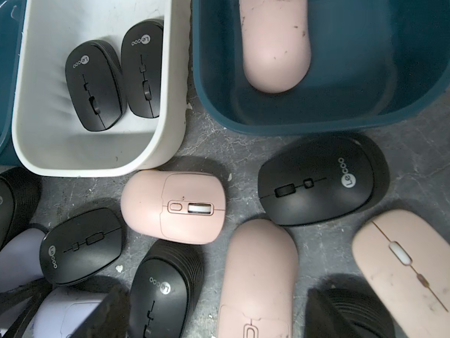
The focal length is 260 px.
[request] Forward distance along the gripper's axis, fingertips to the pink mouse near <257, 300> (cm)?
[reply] About 6.0 centimetres, forward only.
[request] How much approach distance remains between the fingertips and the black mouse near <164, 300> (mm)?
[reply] Looks like 77 millimetres.
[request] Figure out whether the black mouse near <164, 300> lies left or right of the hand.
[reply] The black mouse near <164, 300>? left.
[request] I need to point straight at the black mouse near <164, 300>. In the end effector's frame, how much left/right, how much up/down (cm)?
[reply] It's 4.7 centimetres left and 10.9 centimetres down in the gripper's frame.
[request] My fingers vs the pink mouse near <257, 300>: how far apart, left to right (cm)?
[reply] Around 2.7 centimetres right.
